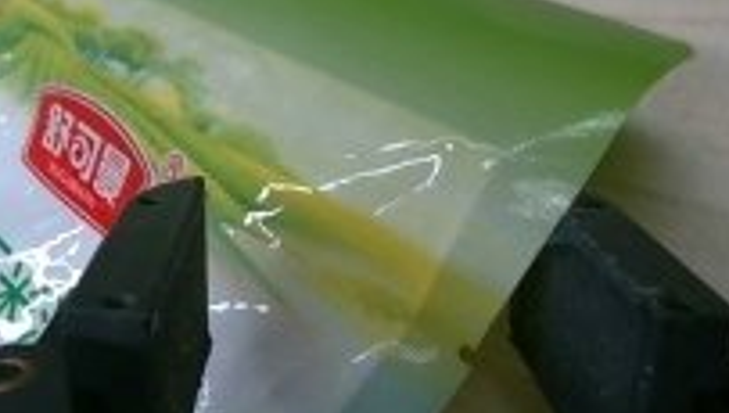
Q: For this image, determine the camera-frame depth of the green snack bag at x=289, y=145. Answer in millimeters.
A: Around 112 mm.
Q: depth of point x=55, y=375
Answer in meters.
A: 0.064 m.
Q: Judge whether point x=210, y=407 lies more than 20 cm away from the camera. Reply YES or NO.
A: NO.
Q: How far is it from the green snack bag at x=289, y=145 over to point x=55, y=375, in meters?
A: Somewhere around 0.056 m.
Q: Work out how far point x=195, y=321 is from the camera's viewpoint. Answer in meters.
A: About 0.086 m from the camera.
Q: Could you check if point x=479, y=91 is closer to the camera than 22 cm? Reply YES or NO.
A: YES.
